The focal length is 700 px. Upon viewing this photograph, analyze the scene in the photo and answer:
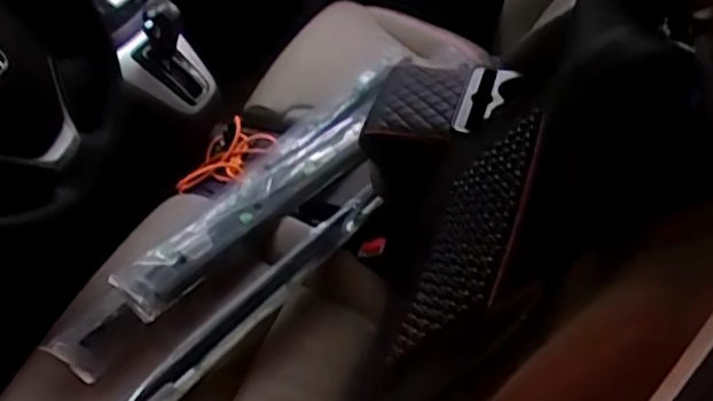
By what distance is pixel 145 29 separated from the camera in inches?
39.33

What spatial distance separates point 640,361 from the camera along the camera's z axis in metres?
0.36

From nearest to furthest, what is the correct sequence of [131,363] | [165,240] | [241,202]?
[131,363]
[165,240]
[241,202]

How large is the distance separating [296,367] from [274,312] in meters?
0.09

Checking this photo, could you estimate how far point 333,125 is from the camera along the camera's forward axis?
121.6 cm

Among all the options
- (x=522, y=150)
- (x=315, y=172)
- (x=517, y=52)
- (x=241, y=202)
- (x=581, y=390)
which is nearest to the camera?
(x=581, y=390)

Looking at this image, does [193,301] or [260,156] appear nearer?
[193,301]

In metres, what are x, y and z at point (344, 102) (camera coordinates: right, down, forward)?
(-0.021, -0.174, 1.242)

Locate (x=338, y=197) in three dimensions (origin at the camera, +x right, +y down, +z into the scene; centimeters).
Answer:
(-2.8, -0.5, 111.6)

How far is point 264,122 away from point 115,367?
0.57m

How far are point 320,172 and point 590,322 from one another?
2.538ft

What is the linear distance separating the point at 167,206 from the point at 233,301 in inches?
7.60

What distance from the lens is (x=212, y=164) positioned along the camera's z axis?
1151mm

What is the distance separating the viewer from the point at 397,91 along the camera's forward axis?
1.01m

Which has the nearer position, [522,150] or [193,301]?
[522,150]

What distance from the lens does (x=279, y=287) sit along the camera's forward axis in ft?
3.30

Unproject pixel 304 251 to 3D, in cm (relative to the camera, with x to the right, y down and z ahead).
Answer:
(-7.7, 7.6, 103.7)

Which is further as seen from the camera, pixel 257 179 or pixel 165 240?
pixel 257 179

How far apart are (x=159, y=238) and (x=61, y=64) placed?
258mm

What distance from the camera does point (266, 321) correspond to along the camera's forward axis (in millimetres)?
985

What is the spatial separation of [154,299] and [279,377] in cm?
19.9

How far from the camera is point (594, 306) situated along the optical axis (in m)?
0.41

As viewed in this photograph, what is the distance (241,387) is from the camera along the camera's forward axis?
93.0 cm
